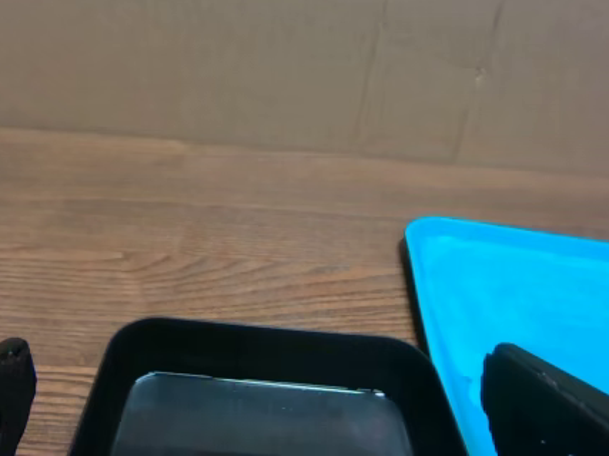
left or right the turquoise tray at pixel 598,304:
Right
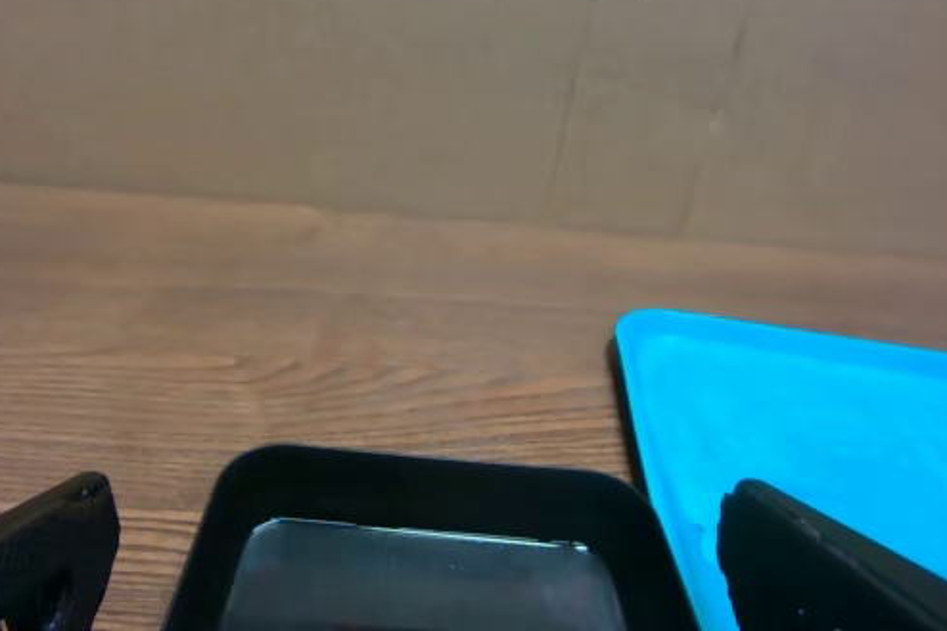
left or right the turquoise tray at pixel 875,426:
Right
